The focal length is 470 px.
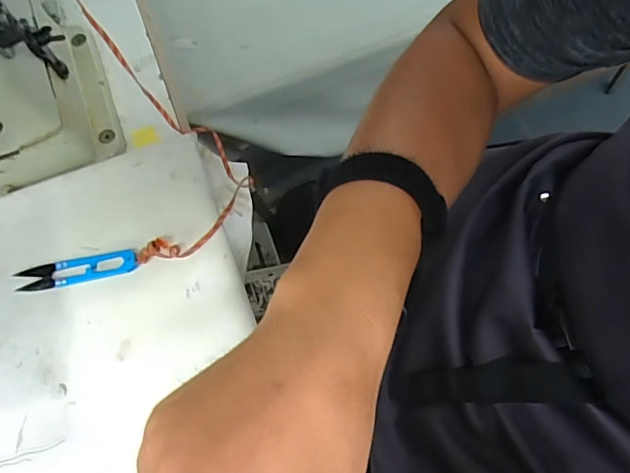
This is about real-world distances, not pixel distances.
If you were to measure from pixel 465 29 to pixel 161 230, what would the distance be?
298mm

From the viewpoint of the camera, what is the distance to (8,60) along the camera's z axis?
389mm

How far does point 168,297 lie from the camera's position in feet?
1.346

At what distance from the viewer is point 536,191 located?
1.444 ft

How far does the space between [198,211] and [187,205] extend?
1.2 cm

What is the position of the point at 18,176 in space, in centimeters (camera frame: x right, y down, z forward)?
(-25.0, -5.1, 45.3)

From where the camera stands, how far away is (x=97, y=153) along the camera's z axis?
47.5 cm

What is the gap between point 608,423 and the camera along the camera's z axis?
0.355 m

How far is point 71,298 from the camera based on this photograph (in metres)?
0.420

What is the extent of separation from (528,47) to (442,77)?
5.4cm

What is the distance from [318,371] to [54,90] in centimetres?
39.1

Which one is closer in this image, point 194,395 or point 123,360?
point 194,395

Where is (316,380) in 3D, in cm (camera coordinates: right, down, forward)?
(0.2, 5.5, 18.0)

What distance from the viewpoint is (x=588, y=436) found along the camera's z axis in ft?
1.220

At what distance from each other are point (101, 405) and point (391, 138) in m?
0.308

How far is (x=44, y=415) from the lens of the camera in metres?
0.397

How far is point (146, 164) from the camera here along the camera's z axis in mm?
445

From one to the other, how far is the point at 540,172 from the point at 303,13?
66.6 centimetres

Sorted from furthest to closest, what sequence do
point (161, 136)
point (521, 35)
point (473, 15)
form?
point (161, 136) → point (473, 15) → point (521, 35)

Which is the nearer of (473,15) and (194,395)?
(194,395)

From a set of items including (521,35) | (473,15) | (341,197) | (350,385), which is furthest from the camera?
(473,15)

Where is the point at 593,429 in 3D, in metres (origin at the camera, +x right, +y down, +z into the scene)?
(0.238, 0.165, 0.366)

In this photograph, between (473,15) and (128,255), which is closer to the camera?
(473,15)
